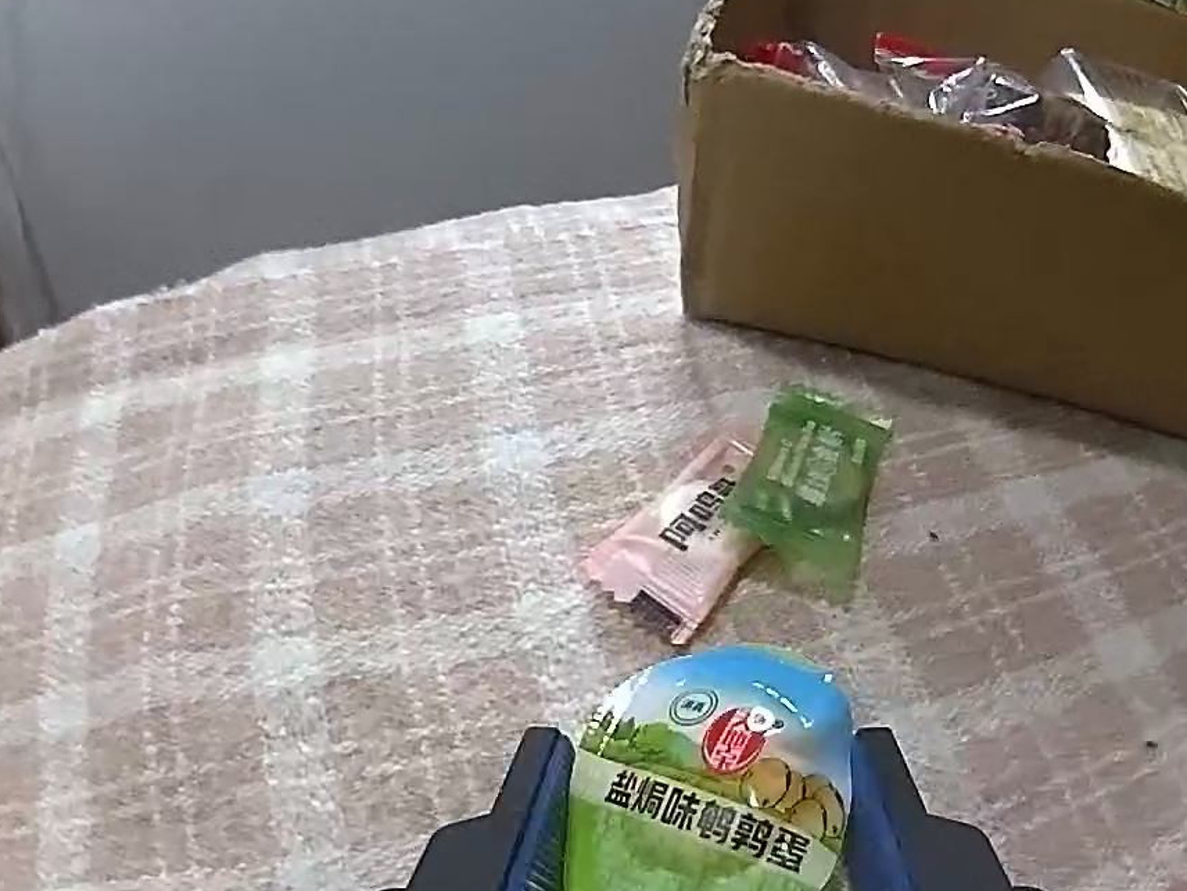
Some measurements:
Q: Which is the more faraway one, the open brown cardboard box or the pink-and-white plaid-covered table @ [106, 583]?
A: open brown cardboard box
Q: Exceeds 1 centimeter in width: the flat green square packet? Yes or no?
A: yes
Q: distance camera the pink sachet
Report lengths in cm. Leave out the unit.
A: 14.7
